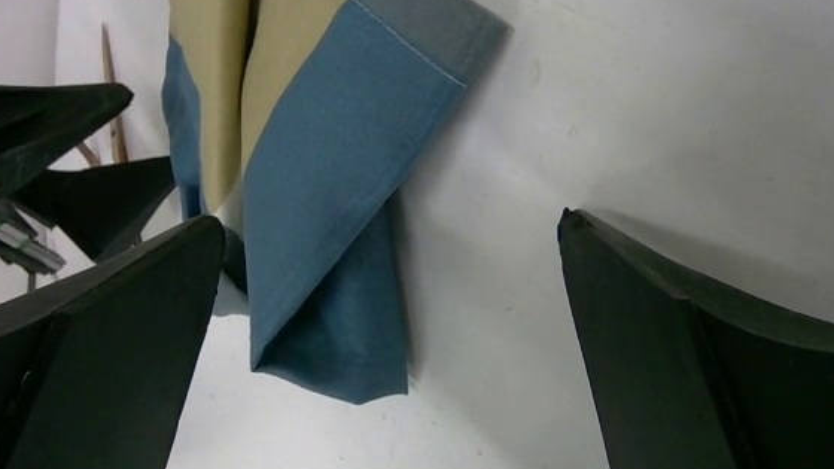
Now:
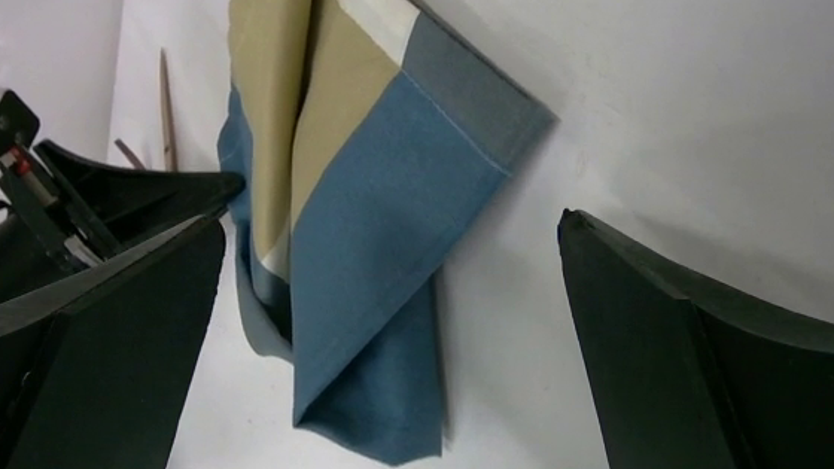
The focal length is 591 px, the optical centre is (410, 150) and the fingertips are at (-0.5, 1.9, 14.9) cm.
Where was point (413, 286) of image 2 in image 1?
[370, 211]
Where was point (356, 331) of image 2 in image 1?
[313, 262]
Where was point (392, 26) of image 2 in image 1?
out of view
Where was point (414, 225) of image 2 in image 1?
[368, 148]
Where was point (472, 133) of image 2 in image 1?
[425, 48]
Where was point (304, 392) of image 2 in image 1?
[261, 334]
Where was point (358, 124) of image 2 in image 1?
[307, 56]
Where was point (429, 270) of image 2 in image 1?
[386, 192]
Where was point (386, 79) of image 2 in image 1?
[334, 7]
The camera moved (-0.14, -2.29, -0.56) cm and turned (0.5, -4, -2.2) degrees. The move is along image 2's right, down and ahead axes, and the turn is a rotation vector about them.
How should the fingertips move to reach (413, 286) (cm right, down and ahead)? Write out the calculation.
Match in image 1: (370, 211)
Lens distortion: small
Without the rotation = (370, 211) rotated by (-0.5, 4, 2.2) degrees = (409, 215)
Parallax in y = 215 − 286 = -71 px
Pixels from centre = 215 − 150 = 65 px
Depth = (focal length × move down − pixels from centre × move ahead) / parallax = (591 × (-2.29) − 65 × (-0.56)) / (-71) = (-1353.39 − (-36.4)) / (-71) = -1316.99 / (-71) = 18.5 cm
Right of the camera = (x − centre x) × depth / focal length = (413 − 410) × 18.5 / 591 = 0.1 cm
Down from the camera = (y − centre y) × depth / focal length = (286 − 150) × 18.5 / 591 = 4.3 cm
From the fingertips = (right, down, depth) − fingertips = (0.1, 4.3, 18.5) − (-0.5, 1.9, 14.9) = (0.6, 2.4, 3.6) cm
Between the fingers? no
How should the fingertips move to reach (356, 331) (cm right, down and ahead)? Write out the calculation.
Match in image 1: (313, 262)
Lens distortion: small
Without the rotation = (313, 262) rotated by (-0.5, 4, 2.2) degrees = (351, 263)
Parallax in y = 263 − 331 = -68 px
Pixels from centre = 263 − 150 = 113 px
Depth = (focal length × move down − pixels from centre × move ahead) / parallax = (591 × (-2.29) − 113 × (-0.56)) / (-68) = (-1353.39 − (-63.28)) / (-68) = -1290.11 / (-68) = 19.0 cm
Right of the camera = (x − centre x) × depth / focal length = (356 − 410) × 19.0 / 591 = -1.7 cm
Down from the camera = (y − centre y) × depth / focal length = (331 − 150) × 19.0 / 591 = 5.8 cm
From the fingertips = (right, down, depth) − fingertips = (-1.7, 5.8, 19.0) − (-0.5, 1.9, 14.9) = (-1.2, 3.9, 4.1) cm
Between the fingers? no
